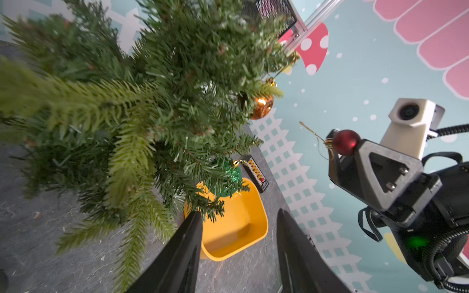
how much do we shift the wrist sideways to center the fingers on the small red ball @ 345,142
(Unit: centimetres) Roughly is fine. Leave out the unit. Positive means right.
12
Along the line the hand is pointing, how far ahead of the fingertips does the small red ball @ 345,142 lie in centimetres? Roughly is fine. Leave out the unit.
10
